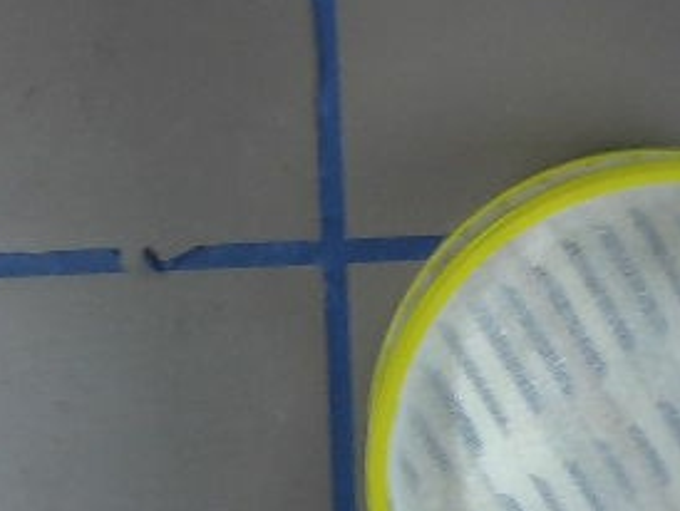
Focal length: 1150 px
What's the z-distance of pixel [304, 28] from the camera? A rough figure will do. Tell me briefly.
The depth is 44 centimeters.

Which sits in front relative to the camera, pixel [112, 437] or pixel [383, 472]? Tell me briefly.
I'd say pixel [383, 472].

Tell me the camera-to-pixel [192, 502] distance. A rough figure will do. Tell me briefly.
48 centimeters, roughly.

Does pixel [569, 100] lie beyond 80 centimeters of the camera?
no

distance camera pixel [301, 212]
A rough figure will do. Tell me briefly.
I'd estimate 45 centimeters.

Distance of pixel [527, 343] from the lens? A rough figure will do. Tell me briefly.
Looks like 43 centimeters.

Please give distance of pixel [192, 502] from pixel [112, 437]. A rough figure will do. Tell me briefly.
About 4 centimeters, straight-line.

